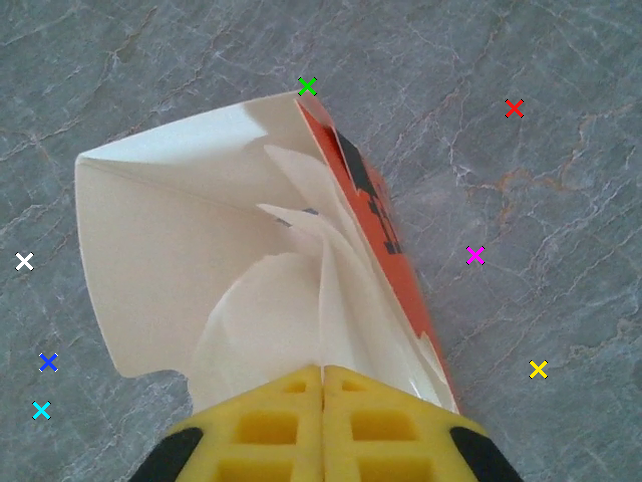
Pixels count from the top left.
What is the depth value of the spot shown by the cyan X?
21.0 cm.

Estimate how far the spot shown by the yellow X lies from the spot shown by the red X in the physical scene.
12.5 cm.

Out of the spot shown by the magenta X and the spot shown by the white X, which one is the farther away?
The spot shown by the white X.

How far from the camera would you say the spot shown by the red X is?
19.4 cm.

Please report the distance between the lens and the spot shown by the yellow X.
17.8 cm.

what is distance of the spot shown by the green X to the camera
21.2 cm.

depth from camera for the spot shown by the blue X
21.3 cm.

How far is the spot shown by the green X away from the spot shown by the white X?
19.0 cm.

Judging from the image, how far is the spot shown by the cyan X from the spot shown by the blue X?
2.5 cm.

